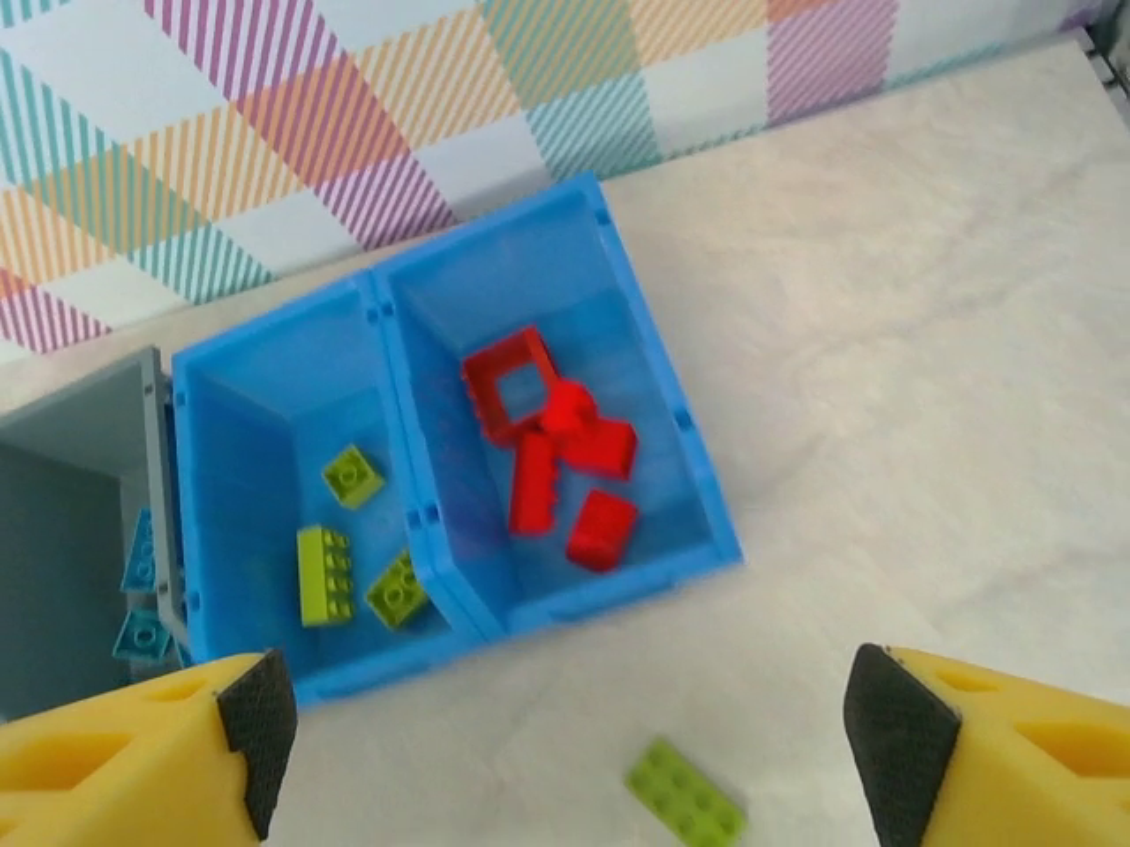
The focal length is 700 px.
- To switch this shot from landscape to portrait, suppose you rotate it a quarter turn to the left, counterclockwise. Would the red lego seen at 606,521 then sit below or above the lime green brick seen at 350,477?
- above
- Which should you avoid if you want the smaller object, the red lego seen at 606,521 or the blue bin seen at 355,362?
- the blue bin
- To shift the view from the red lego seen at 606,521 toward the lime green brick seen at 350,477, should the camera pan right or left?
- left
